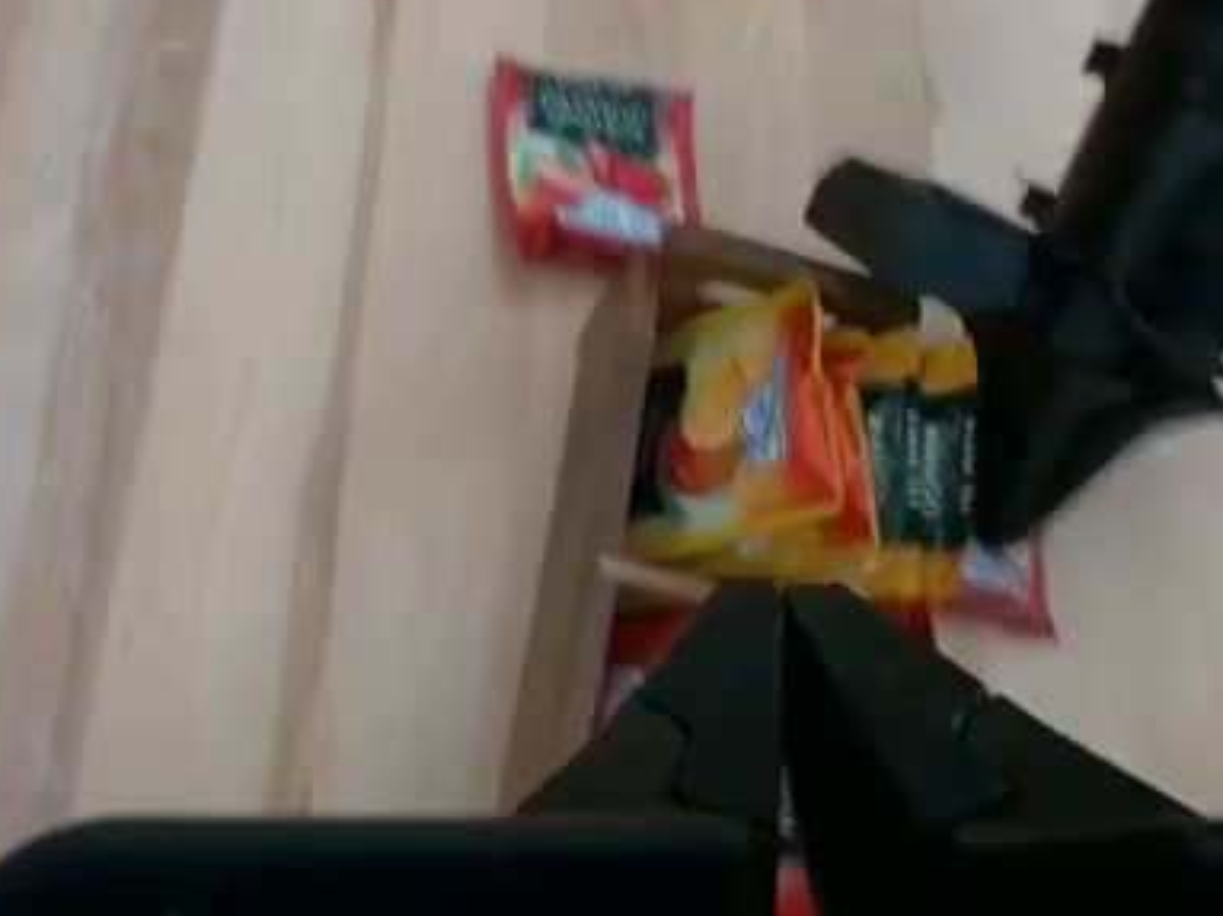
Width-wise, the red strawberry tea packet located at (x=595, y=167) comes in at 6 centimeters.
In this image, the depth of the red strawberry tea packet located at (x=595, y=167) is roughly 31 centimeters.
